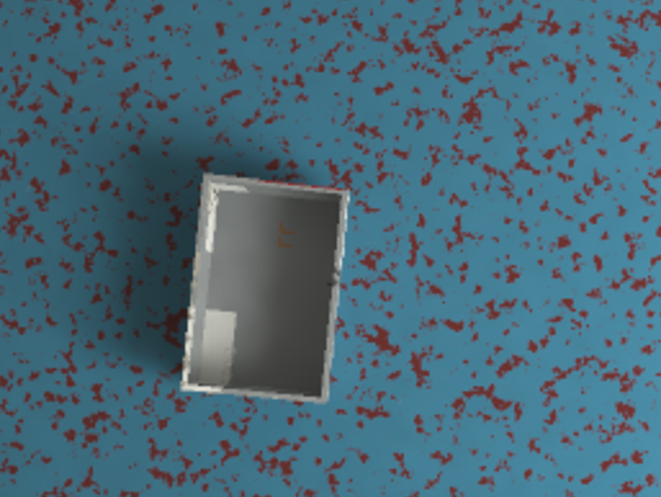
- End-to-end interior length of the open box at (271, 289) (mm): 73
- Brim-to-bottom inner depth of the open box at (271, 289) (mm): 26
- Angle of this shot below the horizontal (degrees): 85
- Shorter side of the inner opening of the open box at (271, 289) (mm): 47
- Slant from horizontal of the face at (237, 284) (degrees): 0
